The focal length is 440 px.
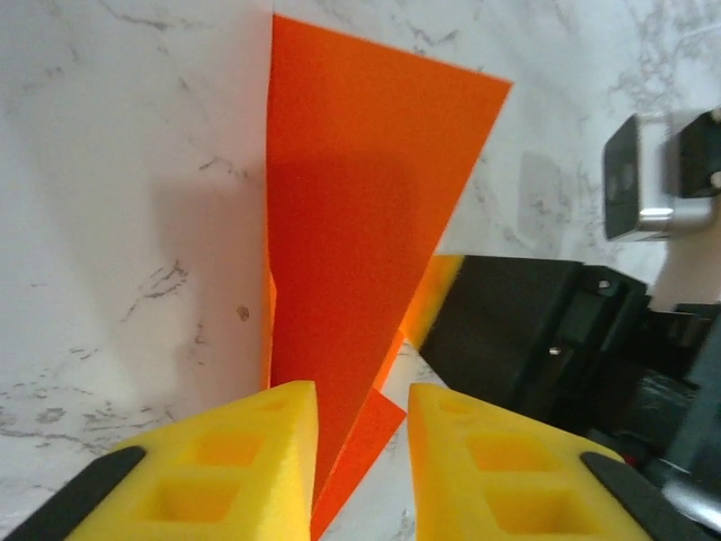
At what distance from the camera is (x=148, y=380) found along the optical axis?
0.418ft

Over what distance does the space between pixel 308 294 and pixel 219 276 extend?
0.097 feet

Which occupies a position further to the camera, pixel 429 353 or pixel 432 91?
pixel 429 353

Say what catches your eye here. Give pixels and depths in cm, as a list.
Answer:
- paper plane [361, 203]: 11.9 cm

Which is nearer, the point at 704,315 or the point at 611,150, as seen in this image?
the point at 704,315

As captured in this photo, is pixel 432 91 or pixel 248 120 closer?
pixel 432 91

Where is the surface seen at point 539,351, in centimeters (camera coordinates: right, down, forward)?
(5.6, 2.5, 13.6)

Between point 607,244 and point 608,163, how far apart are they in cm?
15.0

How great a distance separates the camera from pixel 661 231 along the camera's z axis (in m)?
0.149

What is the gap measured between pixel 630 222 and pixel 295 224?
0.386 feet

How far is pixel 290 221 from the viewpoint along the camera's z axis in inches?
5.38

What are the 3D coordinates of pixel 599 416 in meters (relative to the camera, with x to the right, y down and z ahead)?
(0.067, 0.041, 0.121)

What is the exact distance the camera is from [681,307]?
0.132 m

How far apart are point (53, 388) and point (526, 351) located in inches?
5.21

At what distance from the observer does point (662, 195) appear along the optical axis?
144 mm

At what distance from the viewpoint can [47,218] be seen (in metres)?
0.109

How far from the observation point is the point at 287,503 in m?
0.067

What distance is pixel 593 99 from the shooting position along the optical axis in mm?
273
